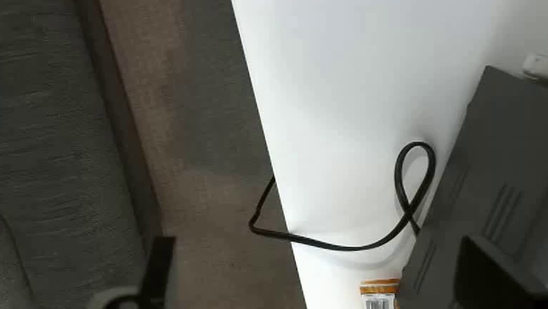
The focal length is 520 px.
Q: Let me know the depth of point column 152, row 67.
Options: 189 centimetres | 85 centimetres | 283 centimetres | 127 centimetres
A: 127 centimetres
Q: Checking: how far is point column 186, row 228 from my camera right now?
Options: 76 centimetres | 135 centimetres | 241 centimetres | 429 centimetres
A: 135 centimetres
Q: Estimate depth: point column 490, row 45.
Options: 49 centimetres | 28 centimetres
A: 49 centimetres
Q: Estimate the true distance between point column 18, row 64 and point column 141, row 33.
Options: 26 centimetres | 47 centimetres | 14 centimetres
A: 47 centimetres
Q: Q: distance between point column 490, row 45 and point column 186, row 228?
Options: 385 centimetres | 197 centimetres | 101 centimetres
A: 101 centimetres
